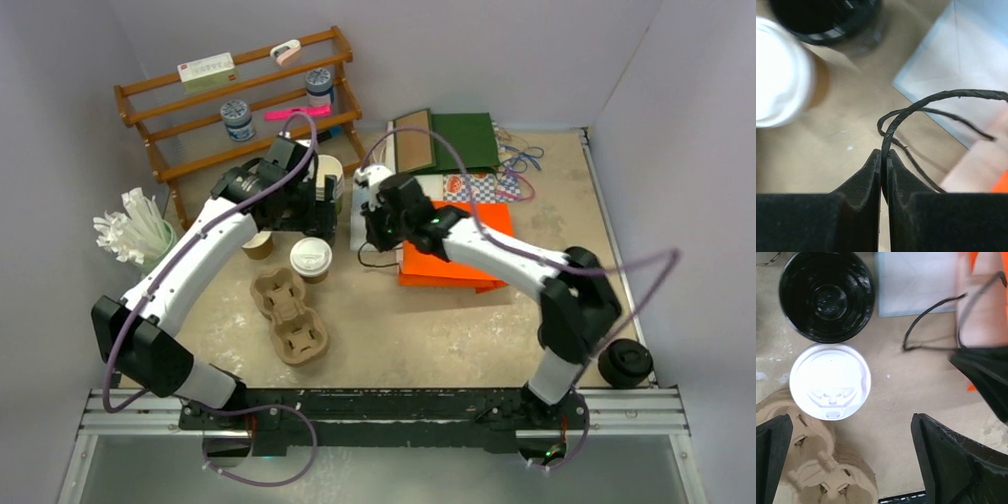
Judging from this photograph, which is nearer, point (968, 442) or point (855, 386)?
point (968, 442)

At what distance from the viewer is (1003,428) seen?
428 mm

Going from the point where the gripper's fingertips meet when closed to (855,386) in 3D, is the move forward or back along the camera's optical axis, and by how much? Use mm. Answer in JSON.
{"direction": "forward", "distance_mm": 94}

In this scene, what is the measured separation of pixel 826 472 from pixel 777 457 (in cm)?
18.4

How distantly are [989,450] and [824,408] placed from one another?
0.180 m

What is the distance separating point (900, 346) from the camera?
13.67 inches

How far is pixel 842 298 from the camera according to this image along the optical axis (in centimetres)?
28.9

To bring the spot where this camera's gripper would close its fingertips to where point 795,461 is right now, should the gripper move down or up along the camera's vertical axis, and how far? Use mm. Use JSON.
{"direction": "down", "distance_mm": 81}

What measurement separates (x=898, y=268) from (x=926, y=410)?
0.224 meters

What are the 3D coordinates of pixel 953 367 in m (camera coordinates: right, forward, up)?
(0.115, 0.375, 0.017)

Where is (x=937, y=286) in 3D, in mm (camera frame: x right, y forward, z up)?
(77, 324, 129)

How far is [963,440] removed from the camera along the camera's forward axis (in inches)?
3.89

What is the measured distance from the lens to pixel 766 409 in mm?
250

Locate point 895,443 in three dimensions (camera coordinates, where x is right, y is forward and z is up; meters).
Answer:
(0.022, 0.389, -0.113)

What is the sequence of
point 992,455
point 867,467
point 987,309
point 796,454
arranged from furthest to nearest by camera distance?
point 987,309
point 867,467
point 796,454
point 992,455

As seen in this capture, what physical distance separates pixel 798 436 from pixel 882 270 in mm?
242

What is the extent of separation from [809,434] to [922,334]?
218 mm

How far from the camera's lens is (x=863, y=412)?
36.2 centimetres

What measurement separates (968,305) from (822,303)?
0.216 metres

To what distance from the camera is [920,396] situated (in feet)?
1.234

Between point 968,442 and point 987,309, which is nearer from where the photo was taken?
point 968,442

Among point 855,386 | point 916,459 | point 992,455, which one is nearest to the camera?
point 992,455

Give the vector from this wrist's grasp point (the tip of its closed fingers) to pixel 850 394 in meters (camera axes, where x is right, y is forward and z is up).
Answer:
(-0.015, 0.094, 0.009)

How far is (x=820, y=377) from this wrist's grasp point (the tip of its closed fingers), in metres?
0.096

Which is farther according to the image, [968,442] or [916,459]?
[916,459]

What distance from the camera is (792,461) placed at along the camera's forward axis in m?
0.281

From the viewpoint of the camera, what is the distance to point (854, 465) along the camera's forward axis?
0.973ft
